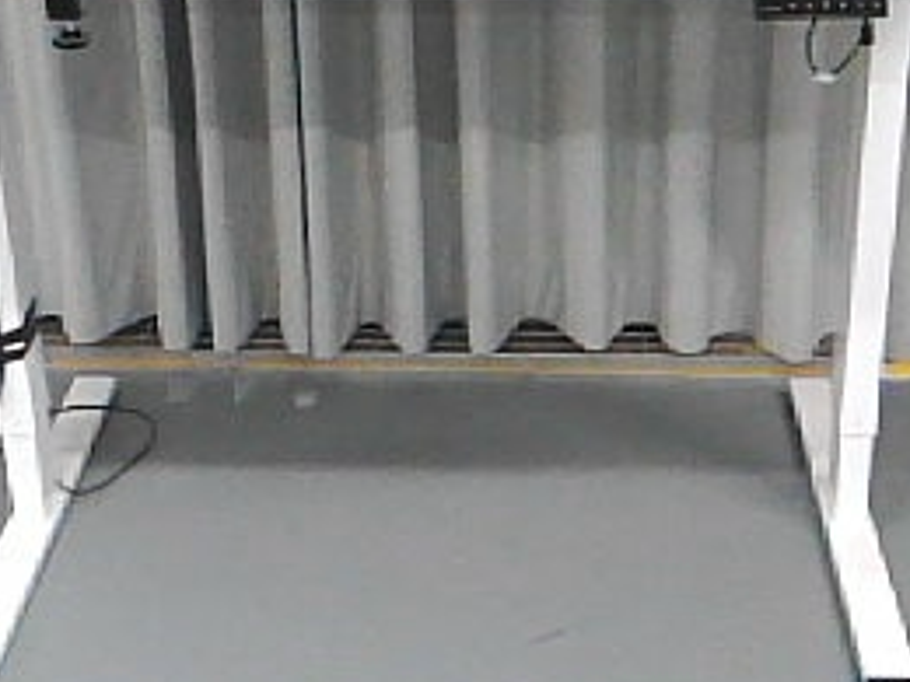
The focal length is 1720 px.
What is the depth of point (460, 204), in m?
2.560
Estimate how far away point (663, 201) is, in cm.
252.4
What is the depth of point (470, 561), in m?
2.199
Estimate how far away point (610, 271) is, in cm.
257.3
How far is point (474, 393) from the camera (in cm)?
254.8
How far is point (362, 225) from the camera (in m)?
2.556
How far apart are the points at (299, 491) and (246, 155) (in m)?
0.520
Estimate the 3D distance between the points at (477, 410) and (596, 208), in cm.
33.9
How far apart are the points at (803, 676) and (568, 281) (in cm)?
77.4
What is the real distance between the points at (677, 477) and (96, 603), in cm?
80.7
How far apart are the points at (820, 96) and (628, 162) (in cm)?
30.1
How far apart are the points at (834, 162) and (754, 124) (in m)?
0.132
